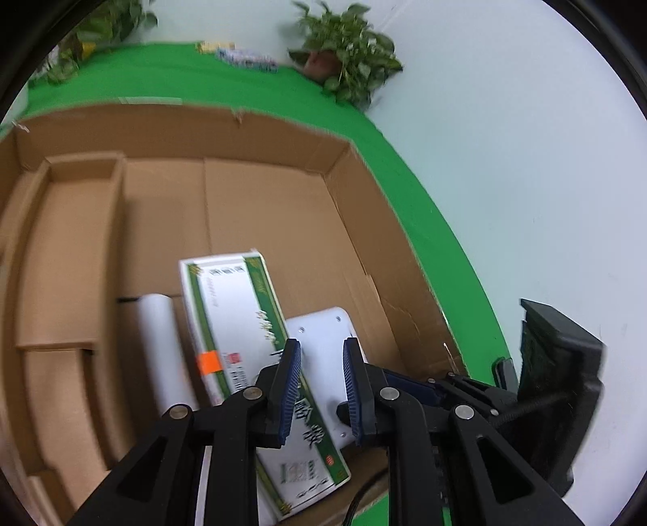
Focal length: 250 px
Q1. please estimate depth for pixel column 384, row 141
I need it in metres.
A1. 0.636 metres

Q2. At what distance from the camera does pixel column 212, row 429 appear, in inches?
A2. 2.5 inches

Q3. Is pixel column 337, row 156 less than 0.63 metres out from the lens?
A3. yes

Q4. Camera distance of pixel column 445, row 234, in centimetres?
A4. 51.4 centimetres

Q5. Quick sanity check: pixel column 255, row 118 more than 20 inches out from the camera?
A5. no

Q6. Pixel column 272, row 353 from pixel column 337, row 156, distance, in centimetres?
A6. 26.2 centimetres

